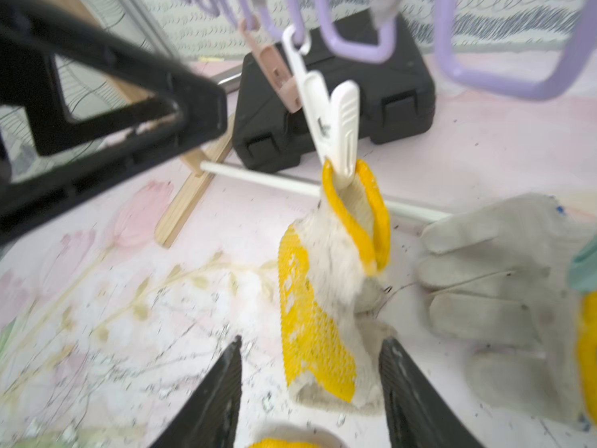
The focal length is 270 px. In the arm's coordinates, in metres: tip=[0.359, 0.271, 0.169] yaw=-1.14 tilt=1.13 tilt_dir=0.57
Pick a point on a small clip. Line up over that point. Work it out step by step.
Small clip: at (332, 115)
Going straight down, the gripper lands at: (363, 390)
Gap right in the image ~ 0.017 m (as if seen from straight overhead; perspective puts the point's pixel left of the landing spot)
Gap up in the image ~ 0.086 m
Image right, in the arm's axes = (cos(yaw), sin(yaw)) = (cos(-1.14), sin(-1.14)) = (0.418, -0.909)
Image up, in the arm's axes = (-sin(yaw), cos(yaw)) = (0.909, 0.418)
Move = gap right * image right + gap up * image up = 0.017 * (0.418, -0.909) + 0.086 * (0.909, 0.418) = (0.085, 0.020) m
Goal = tip + move = (0.359, 0.271) + (0.085, 0.020) = (0.444, 0.291) m
Distance to move = sqrt(0.085**2 + 0.020**2) = 0.087 m
Lined up before moving (within 0.02 m)? 0.087 >= 0.02, so no
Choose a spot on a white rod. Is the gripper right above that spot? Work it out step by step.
White rod: at (292, 184)
Going straight down, the gripper lands at: (363, 390)
Gap right in the image ~ -0.054 m
Gap up in the image ~ 0.181 m
Image right, in the arm's axes = (cos(yaw), sin(yaw)) = (cos(-1.14), sin(-1.14)) = (0.418, -0.909)
Image up, in the arm's axes = (-sin(yaw), cos(yaw)) = (0.909, 0.418)
Move = gap right * image right + gap up * image up = -0.054 * (0.418, -0.909) + 0.181 * (0.909, 0.418) = (0.142, 0.125) m
Goal = tip + move = (0.359, 0.271) + (0.142, 0.125) = (0.501, 0.396) m
Distance to move = sqrt(0.142**2 + 0.125**2) = 0.189 m
Lined up (within 0.02 m)? 0.189 >= 0.02, so no
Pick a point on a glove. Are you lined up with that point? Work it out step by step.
Glove: at (487, 239)
Going straight down, the gripper lands at: (363, 390)
Gap right in the image ~ 0.116 m
Gap up in the image ~ 0.093 m
Image right, in the arm's axes = (cos(yaw), sin(yaw)) = (cos(-1.14), sin(-1.14)) = (0.418, -0.909)
Image up, in the arm's axes = (-sin(yaw), cos(yaw)) = (0.909, 0.418)
Move = gap right * image right + gap up * image up = 0.116 * (0.418, -0.909) + 0.093 * (0.909, 0.418) = (0.133, -0.067) m
Goal = tip + move = (0.359, 0.271) + (0.133, -0.067) = (0.492, 0.204) m
Distance to move = sqrt(0.133**2 + (-0.067)**2) = 0.149 m
Lined up (within 0.02 m)? 0.149 >= 0.02, so no
